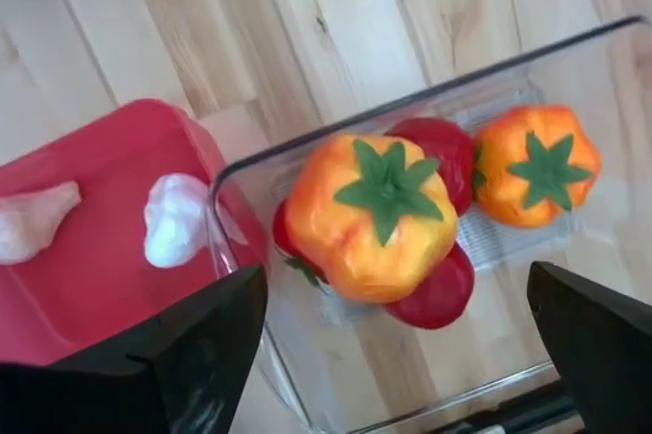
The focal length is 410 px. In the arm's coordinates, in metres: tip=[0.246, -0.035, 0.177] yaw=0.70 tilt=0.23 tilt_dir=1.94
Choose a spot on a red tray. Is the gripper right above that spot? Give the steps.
Red tray: at (46, 305)
Spot straight below the gripper: (377, 241)
Offset right in the picture ~ -0.221 m
Offset up in the picture ~ -0.071 m
Picture right, in the arm's axes = (cos(yaw), sin(yaw)) = (cos(0.70), sin(0.70)) = (0.765, 0.644)
Picture up, in the arm's axes = (-sin(yaw), cos(yaw)) = (-0.644, 0.765)
Move = offset right * picture right + offset up * picture up = -0.221 * (0.765, 0.644) + (-0.071) * (-0.644, 0.765) = (-0.123, -0.197) m
Target = tip + move = (0.246, -0.035) + (-0.123, -0.197) = (0.123, -0.232) m
Length of the move = sqrt((-0.123)**2 + (-0.197)**2) = 0.232 m
Lined up (within 0.02 m)? 0.232 >= 0.02, so no
